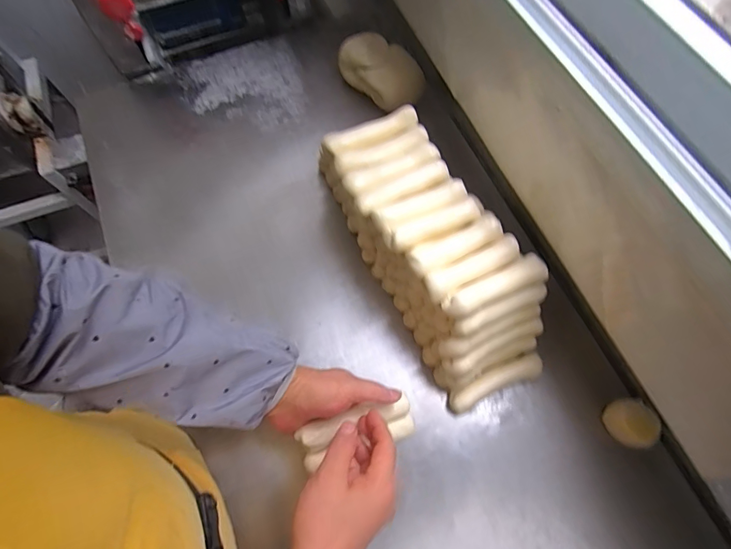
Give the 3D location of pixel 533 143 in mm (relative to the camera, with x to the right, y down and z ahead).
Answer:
(193, -150, 464)

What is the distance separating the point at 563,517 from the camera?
493mm

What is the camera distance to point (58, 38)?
3.275 feet

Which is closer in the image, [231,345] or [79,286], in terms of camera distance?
[79,286]

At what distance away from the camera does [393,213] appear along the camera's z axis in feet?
1.59

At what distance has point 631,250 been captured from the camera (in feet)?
1.67

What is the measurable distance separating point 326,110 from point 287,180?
159mm

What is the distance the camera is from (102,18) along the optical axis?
619 mm

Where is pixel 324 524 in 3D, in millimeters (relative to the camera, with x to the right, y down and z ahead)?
(-34, 203, 328)

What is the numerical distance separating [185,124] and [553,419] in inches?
29.33

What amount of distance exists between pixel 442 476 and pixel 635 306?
1.061ft

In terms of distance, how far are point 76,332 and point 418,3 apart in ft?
1.82

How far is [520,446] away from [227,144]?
637 millimetres

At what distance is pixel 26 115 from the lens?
3.115 ft

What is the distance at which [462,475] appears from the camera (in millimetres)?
504

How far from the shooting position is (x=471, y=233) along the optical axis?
482 mm

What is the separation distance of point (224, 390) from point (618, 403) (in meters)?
0.46

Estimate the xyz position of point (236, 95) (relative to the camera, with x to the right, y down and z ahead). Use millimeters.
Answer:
(-232, -323, 729)

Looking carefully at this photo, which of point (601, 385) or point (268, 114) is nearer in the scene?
point (601, 385)

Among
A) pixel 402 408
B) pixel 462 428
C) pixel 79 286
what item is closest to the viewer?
pixel 79 286

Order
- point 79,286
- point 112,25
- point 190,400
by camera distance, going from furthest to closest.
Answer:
point 112,25, point 190,400, point 79,286

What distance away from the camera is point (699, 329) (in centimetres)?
48.3

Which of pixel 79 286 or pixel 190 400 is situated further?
pixel 190 400
